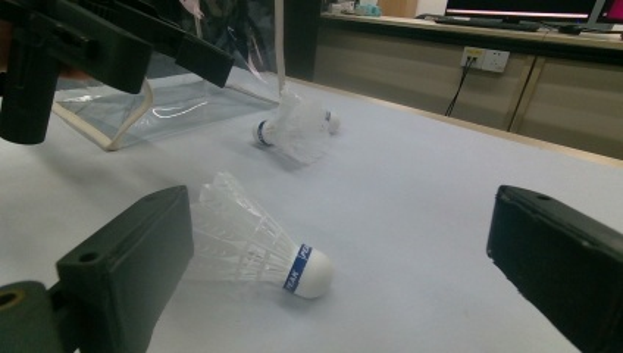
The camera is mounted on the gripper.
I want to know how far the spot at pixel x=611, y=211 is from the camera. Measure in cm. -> About 26.6 cm.
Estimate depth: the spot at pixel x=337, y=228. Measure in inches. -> About 9.0 in.
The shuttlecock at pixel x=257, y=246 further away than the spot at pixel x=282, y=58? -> No.
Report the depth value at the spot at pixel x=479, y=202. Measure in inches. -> About 10.6 in.
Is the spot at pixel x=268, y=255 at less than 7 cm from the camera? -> No.
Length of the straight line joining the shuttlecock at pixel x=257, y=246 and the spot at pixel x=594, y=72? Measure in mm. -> About 1442 mm.
